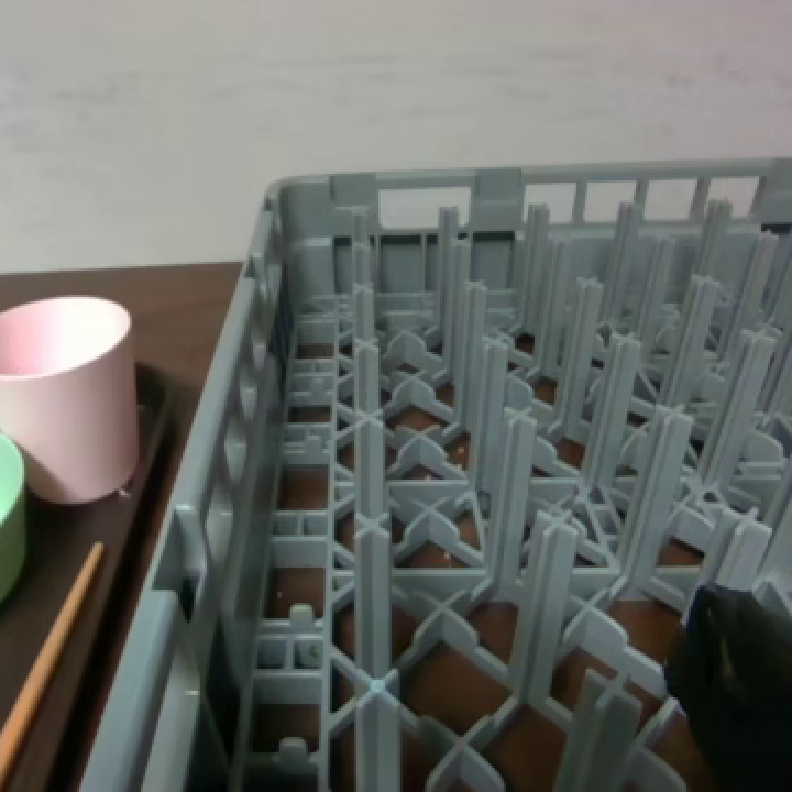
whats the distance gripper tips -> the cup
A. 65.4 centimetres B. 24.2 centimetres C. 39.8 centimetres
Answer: B.
